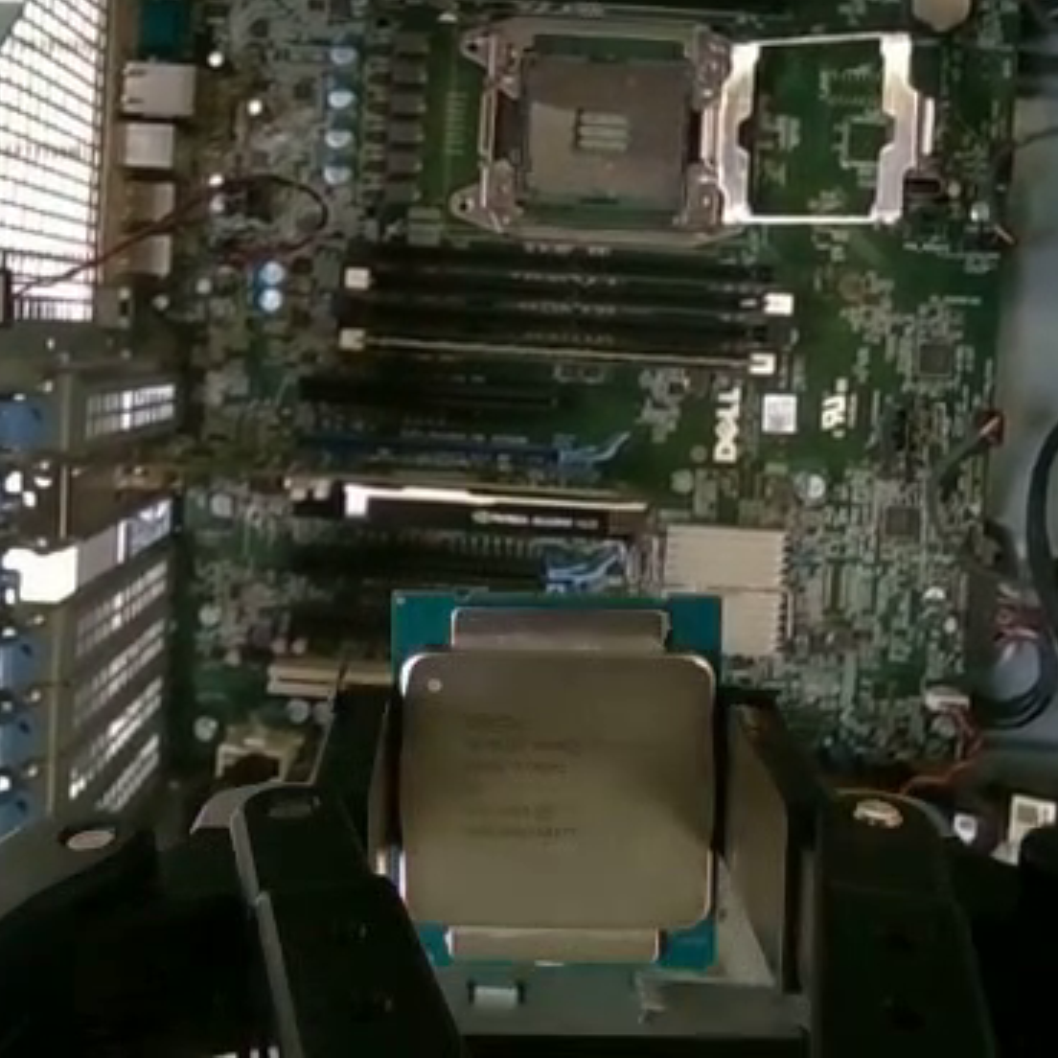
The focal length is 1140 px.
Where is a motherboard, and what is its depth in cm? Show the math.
Position in the image: (564, 196)
Edges: (153, 319), (996, 319)
Apparent span = 996 - 153 = 843 px
Real span ≈ 29.8 cm
Distance = focal length · real span / apparent span = 1140 · 29.8 / 843 = 40.3 cm
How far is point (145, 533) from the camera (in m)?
0.373
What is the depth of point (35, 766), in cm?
29.9
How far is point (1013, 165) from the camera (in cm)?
39.3
